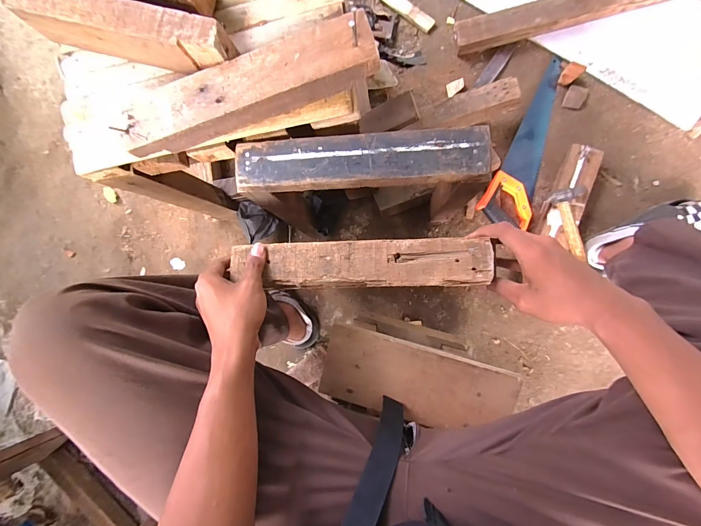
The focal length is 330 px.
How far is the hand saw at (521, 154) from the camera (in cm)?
73.7
